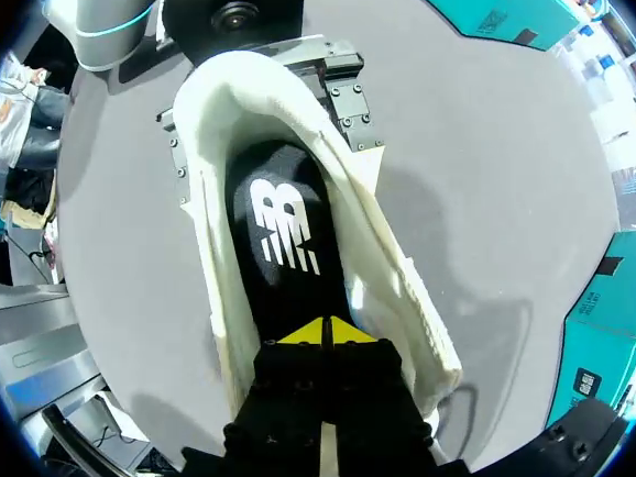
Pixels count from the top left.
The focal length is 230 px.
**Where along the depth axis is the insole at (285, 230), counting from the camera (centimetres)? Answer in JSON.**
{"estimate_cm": 12.1}

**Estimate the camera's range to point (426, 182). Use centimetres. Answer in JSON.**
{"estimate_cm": 16.9}

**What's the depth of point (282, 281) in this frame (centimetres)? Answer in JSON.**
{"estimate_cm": 12.2}

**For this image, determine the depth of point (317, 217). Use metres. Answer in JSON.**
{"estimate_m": 0.122}

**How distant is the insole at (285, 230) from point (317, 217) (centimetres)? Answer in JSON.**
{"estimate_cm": 1.8}

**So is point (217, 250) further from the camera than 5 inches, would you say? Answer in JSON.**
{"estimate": false}

